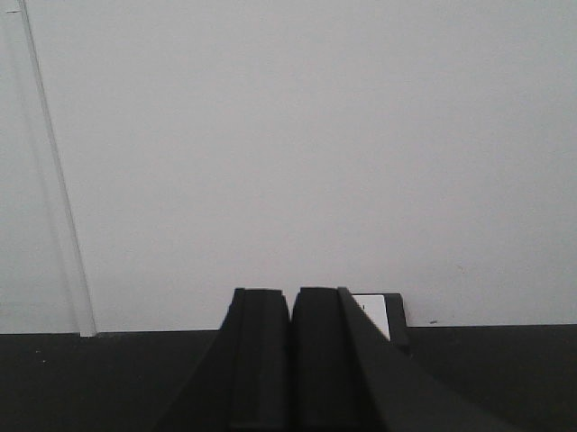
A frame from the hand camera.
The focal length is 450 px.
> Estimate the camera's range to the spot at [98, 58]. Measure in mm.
705 mm
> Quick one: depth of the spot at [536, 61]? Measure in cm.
66.0 cm
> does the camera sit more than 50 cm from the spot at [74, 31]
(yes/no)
Yes
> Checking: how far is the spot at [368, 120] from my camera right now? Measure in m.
0.702 m
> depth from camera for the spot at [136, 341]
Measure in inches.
32.0 in
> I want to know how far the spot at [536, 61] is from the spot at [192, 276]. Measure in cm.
65.4 cm
